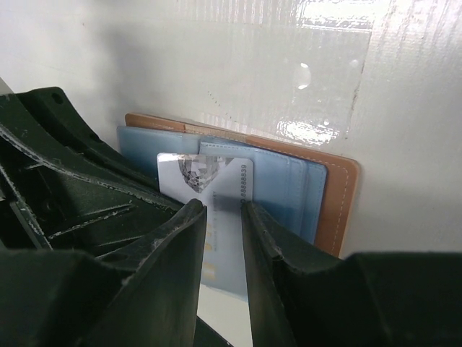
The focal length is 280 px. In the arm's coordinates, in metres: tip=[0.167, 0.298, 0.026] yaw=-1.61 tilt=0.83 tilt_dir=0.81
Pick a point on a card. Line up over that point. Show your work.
Card: pixel (206, 170)
Where the gripper would land: (233, 202)
Offset right in the picture ≈ -0.017 m
Offset up in the picture ≈ 0.015 m
Picture right, in the arm's axes = (cos(yaw), sin(yaw)) = (cos(-1.61), sin(-1.61)) = (-0.039, -0.999)
Picture up, in the arm's axes = (-sin(yaw), cos(yaw)) = (0.999, -0.039)
Move = offset right × picture right + offset up × picture up = -0.017 × (-0.039, -0.999) + 0.015 × (0.999, -0.039) = (0.016, 0.016) m
Goal = tip + move = (0.167, 0.298) + (0.016, 0.016) = (0.183, 0.314) m
Distance to move = √(0.016² + 0.016²) = 0.023 m
Lined up before moving (within 0.02 m)? 0.023 ≥ 0.02, so no
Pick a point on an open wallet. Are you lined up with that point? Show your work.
Open wallet: pixel (333, 189)
Where the gripper would land: (233, 202)
Offset right in the picture ≈ 0.050 m
Offset up in the picture ≈ 0.020 m
Picture right, in the arm's axes = (cos(yaw), sin(yaw)) = (cos(-1.61), sin(-1.61)) = (-0.039, -0.999)
Picture up, in the arm's axes = (-sin(yaw), cos(yaw)) = (0.999, -0.039)
Move = offset right × picture right + offset up × picture up = 0.050 × (-0.039, -0.999) + 0.020 × (0.999, -0.039) = (0.018, -0.051) m
Goal = tip + move = (0.167, 0.298) + (0.018, -0.051) = (0.185, 0.247) m
Distance to move = √(0.018² + (-0.051)²) = 0.054 m
Lined up (within 0.02 m)? 0.054 ≥ 0.02, so no
